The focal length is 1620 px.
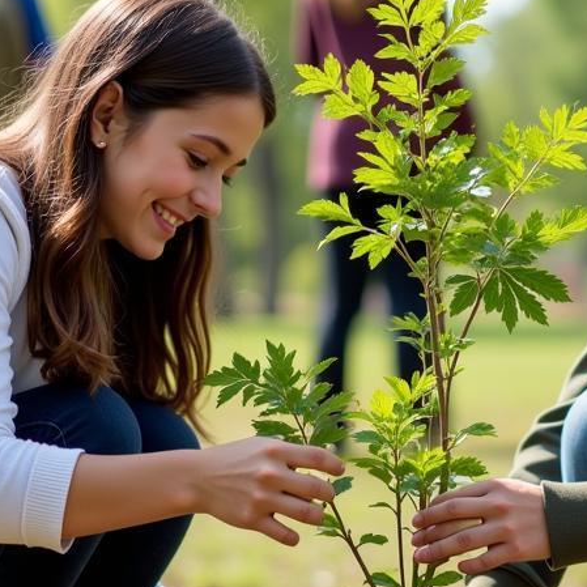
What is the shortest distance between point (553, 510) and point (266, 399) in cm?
54

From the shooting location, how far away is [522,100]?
182 feet

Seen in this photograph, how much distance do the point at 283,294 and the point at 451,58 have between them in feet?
149

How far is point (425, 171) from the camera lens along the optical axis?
2584mm

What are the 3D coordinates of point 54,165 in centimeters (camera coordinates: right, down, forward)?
(-42, -23, 294)

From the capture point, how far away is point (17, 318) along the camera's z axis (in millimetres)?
2946

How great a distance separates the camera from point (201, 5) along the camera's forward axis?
3.04 metres

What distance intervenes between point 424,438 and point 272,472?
359 millimetres

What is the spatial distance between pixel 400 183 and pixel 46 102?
2.59 feet

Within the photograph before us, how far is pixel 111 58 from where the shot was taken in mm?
2943

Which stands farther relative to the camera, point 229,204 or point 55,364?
point 229,204

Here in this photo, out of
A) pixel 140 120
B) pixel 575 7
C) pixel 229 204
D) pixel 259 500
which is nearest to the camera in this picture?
pixel 259 500

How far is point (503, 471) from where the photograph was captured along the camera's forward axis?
24.9ft

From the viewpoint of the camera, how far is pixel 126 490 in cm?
252

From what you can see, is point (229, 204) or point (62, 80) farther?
point (229, 204)

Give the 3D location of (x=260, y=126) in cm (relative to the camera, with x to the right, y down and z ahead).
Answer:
(-6, -31, 306)

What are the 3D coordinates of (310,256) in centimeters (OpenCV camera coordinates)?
(58, -122, 5479)

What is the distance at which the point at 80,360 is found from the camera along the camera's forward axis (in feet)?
9.37

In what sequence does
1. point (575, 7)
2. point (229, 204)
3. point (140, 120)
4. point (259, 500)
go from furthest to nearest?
point (229, 204), point (575, 7), point (140, 120), point (259, 500)

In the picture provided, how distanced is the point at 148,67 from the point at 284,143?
43.2 metres

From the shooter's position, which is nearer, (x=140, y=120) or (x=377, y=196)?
(x=140, y=120)

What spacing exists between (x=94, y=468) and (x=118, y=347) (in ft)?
2.30

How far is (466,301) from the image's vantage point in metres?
2.58
